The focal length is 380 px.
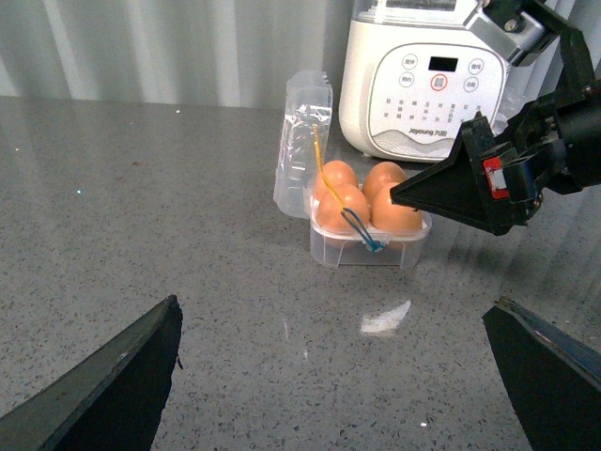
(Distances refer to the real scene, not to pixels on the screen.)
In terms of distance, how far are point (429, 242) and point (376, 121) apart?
0.182 m

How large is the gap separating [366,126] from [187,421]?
1.263ft

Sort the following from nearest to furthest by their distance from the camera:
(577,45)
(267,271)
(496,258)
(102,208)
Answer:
(577,45) → (267,271) → (496,258) → (102,208)

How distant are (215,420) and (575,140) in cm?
24.3

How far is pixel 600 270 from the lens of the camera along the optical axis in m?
0.334

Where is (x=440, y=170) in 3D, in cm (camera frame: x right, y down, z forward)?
(9.4, -4.0, 25.0)

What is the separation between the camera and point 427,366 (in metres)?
0.237

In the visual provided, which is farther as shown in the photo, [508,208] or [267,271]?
[267,271]

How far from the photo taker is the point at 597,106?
0.191 metres

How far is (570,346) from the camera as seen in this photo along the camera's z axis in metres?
0.078

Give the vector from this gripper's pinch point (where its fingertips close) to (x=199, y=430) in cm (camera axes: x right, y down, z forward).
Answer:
(-6.2, 8.4, 9.4)

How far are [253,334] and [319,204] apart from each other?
0.116 metres

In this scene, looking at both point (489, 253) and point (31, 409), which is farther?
point (489, 253)

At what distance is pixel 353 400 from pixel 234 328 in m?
0.092

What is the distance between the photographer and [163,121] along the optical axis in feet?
2.091

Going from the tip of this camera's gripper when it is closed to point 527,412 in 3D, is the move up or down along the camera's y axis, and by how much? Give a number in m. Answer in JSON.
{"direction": "down", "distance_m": 0.021}

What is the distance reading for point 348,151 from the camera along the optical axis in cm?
54.7

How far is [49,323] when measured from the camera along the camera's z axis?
9.92 inches

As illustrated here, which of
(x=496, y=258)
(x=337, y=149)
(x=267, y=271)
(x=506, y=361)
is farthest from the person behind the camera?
(x=337, y=149)

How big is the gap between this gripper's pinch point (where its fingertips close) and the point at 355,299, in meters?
0.190

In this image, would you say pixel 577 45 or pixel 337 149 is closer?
pixel 577 45

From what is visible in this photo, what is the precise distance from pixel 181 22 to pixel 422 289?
0.626 meters

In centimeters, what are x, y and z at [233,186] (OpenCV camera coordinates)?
(-7.8, -5.2, 43.9)

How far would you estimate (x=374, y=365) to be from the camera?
0.236 m

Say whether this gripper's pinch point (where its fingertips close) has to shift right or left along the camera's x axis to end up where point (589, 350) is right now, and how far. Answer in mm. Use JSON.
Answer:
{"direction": "right", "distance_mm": 51}

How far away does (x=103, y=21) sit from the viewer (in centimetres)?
65.5

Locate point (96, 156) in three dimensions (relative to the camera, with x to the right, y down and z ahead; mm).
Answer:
(-273, -100, 498)
